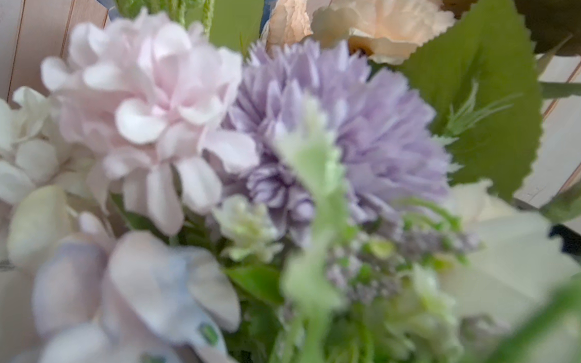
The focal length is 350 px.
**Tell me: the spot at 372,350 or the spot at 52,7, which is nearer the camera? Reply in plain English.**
That would be the spot at 372,350.

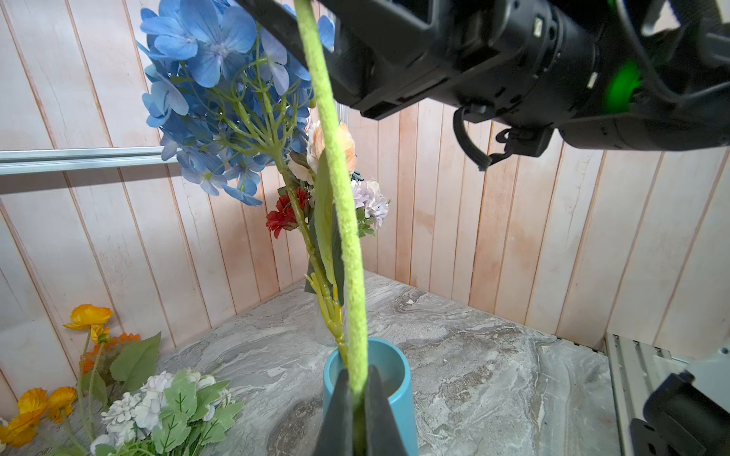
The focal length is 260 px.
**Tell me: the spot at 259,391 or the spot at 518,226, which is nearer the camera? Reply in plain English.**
That would be the spot at 259,391.

